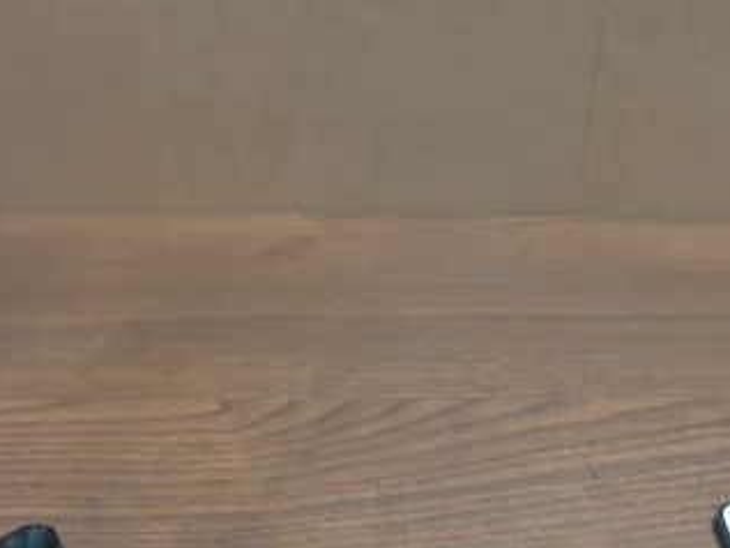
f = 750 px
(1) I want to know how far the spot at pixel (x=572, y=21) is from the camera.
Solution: The depth is 22.1in.
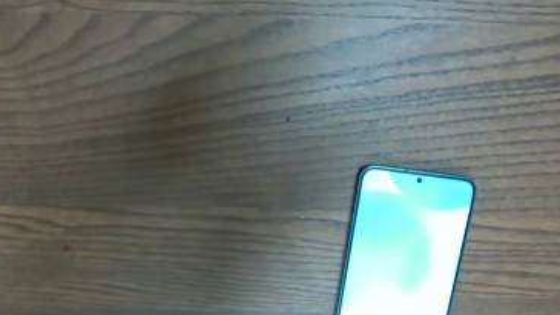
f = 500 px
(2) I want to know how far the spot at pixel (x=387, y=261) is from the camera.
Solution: The depth is 12.7in.
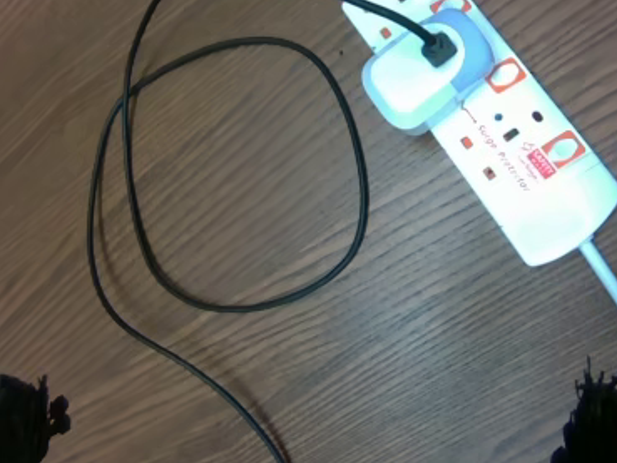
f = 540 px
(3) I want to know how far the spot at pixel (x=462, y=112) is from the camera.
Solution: The depth is 12.4in.
